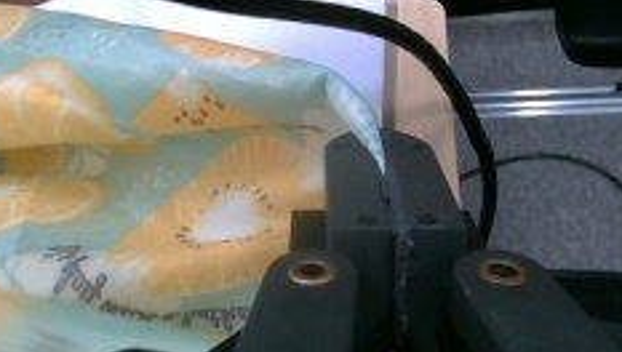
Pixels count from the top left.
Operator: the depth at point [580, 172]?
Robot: 114.5 cm.
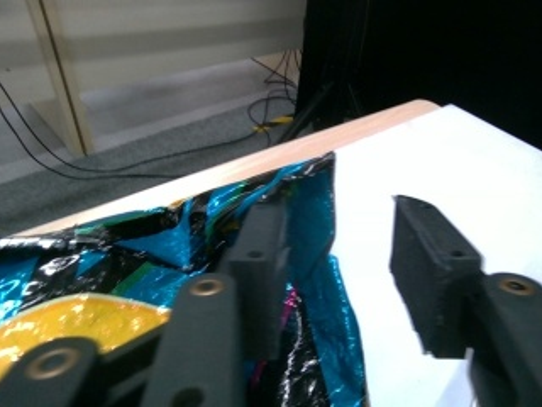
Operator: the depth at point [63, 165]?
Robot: 134.0 cm.
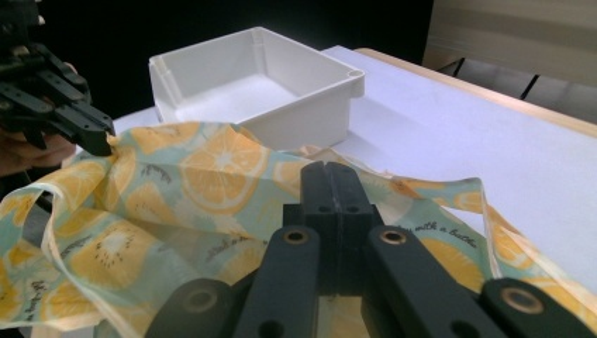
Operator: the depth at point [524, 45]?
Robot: 123.5 cm.
